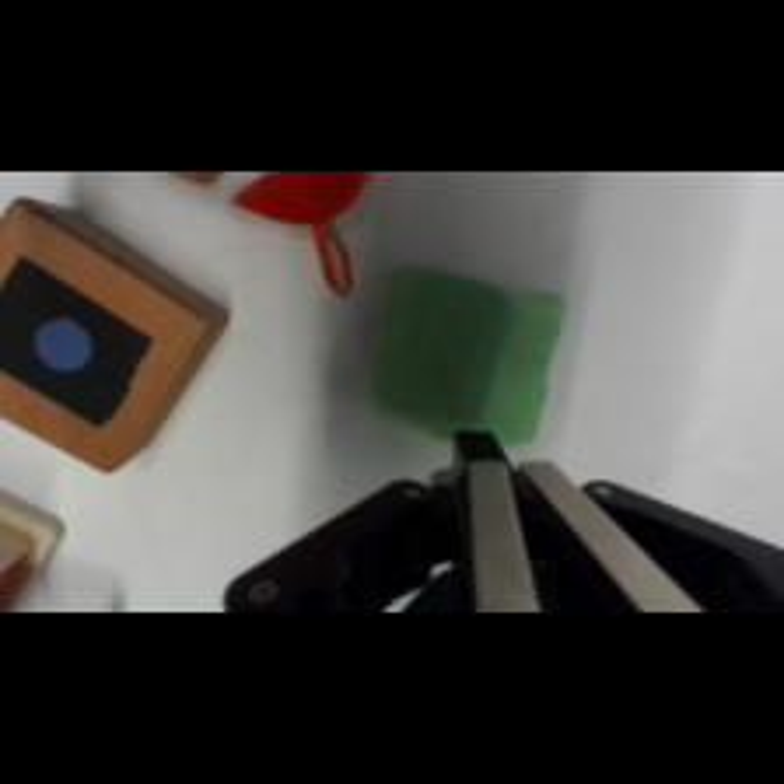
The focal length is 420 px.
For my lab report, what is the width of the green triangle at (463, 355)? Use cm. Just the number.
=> 9.2
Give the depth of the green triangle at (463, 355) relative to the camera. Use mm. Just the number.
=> 195
